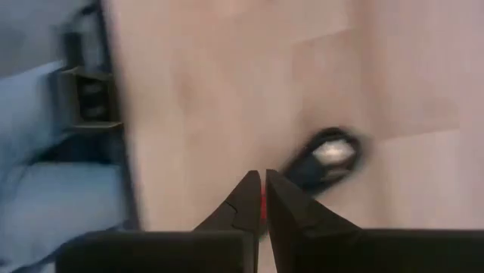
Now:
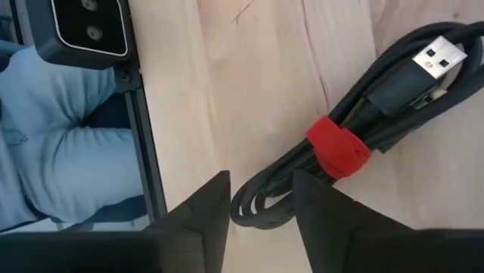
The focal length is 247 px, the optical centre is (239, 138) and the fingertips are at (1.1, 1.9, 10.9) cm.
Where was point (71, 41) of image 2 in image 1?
[76, 121]
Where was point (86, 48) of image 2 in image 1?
[86, 126]
